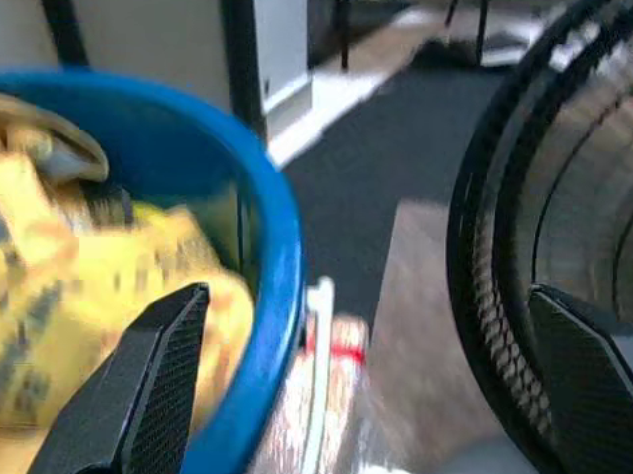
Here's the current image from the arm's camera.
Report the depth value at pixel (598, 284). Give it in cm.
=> 27.6 cm.
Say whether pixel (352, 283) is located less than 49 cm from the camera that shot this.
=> No.
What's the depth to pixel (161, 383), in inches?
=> 3.2 in.
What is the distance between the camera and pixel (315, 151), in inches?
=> 46.2 in.
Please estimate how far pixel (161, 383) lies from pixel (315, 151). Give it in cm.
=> 111.0 cm.
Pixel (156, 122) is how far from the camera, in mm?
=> 271 mm.
